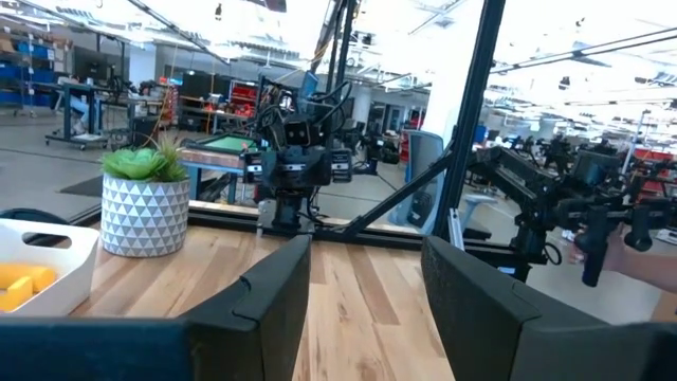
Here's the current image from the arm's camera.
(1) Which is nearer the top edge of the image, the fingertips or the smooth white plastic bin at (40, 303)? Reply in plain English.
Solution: The fingertips are closer to the top edge than the smooth white plastic bin at (40, 303).
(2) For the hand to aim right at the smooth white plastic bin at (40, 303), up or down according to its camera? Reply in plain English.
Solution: Move the hand down.
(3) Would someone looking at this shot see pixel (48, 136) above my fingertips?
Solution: Yes.
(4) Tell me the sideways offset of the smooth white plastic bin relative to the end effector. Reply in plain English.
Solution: About 31.1 cm to the left, I think.
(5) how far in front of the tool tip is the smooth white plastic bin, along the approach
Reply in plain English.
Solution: 18.4 cm in the pointing direction.
